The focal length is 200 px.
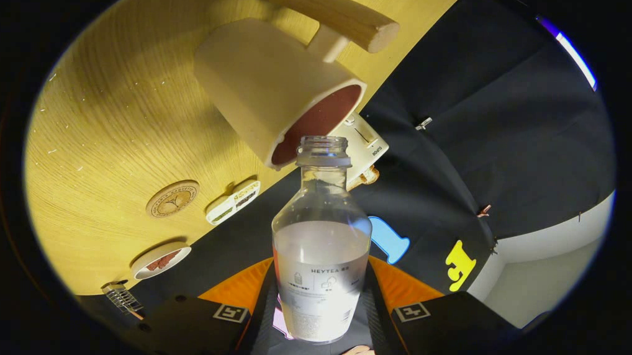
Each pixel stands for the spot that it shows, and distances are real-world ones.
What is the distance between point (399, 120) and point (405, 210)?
588mm

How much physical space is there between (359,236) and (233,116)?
102mm

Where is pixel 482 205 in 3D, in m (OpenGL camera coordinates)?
(1.153, -0.234, -1.052)

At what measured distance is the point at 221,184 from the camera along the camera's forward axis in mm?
348

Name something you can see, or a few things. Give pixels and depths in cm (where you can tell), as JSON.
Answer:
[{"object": "pale box", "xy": [364, 141], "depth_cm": 45.4}, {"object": "round coaster", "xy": [172, 198], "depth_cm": 22.8}, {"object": "wooden table", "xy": [108, 129]}, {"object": "small dish", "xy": [159, 259]}, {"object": "bottle", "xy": [322, 252], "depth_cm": 9.5}, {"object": "cup", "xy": [275, 89], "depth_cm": 8.4}]

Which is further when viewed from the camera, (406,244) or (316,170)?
(406,244)

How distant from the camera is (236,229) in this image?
651 millimetres

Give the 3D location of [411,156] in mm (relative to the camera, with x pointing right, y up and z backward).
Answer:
(531, 135, -1036)

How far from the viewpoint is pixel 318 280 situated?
0.095 meters

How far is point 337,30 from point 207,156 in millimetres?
238

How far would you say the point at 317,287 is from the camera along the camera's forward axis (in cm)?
9.6

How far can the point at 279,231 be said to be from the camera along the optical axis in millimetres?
107

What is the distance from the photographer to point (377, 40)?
0.216 feet

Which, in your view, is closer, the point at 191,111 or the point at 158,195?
the point at 191,111

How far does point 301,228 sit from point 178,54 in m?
0.161

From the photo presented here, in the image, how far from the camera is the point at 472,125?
840 mm

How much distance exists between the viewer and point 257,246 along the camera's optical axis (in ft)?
2.140

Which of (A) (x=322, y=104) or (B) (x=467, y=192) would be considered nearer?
(A) (x=322, y=104)
